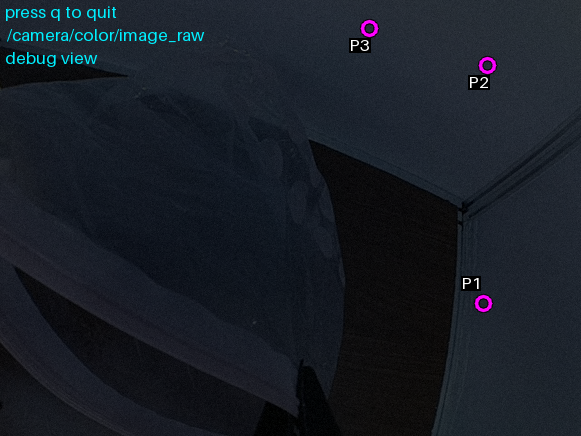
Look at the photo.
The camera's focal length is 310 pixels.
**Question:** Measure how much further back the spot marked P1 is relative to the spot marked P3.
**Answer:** Roughly 8.9 cm farther from the camera.

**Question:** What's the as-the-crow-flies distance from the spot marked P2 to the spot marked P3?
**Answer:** Close to 15.9 cm.

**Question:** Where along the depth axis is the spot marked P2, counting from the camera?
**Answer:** I'd say 30.8 cm.

